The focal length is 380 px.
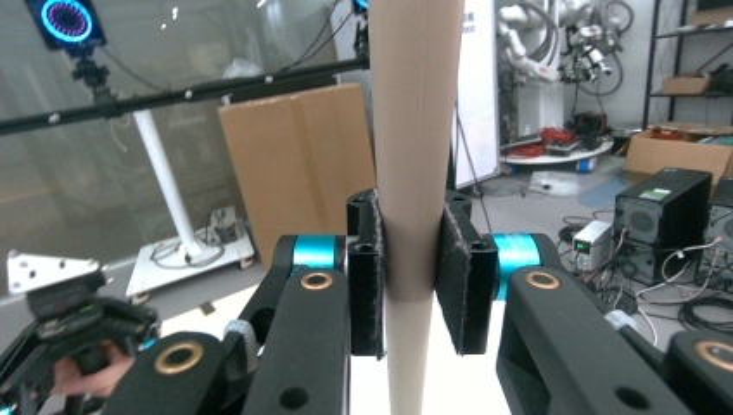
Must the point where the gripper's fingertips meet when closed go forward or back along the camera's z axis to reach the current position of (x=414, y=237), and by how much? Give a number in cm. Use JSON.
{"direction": "back", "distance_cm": 2.1}

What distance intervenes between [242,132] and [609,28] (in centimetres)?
292.3

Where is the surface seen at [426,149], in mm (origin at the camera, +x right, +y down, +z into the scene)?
(12, -12, 79)

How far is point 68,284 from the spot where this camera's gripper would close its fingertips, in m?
0.373

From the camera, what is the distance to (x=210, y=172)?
2512 mm

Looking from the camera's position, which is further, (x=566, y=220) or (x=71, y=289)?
(x=566, y=220)

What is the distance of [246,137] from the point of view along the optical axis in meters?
1.906

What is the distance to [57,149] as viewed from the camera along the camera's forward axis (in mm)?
2212

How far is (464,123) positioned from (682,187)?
133.4 cm

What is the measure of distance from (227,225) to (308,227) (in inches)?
23.34

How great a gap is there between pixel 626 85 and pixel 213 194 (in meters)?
3.319

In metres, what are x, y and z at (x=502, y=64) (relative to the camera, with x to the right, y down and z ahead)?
(1.003, -1.050, 2.766)

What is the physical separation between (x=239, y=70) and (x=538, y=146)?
2.271m

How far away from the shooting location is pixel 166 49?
228.8cm

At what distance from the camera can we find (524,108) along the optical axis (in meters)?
3.092

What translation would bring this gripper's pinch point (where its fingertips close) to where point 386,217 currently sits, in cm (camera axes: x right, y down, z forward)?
(-0.4, -0.4, -2.1)

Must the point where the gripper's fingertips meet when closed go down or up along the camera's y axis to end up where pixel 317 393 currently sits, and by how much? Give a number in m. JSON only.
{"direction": "down", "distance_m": 0.017}

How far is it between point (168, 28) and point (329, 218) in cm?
151.7

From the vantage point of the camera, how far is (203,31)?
2.343m

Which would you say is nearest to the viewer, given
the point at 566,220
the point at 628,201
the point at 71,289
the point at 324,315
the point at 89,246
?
the point at 324,315

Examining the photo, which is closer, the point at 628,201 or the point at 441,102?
the point at 441,102

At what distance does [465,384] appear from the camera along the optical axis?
0.428m

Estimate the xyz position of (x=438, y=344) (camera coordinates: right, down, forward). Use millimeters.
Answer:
(94, 181, 490)

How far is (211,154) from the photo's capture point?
2.490m

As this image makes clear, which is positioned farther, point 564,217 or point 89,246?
point 89,246

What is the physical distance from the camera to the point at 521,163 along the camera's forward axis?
2845 mm

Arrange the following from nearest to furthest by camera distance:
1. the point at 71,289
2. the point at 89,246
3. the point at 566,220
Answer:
the point at 71,289 < the point at 566,220 < the point at 89,246
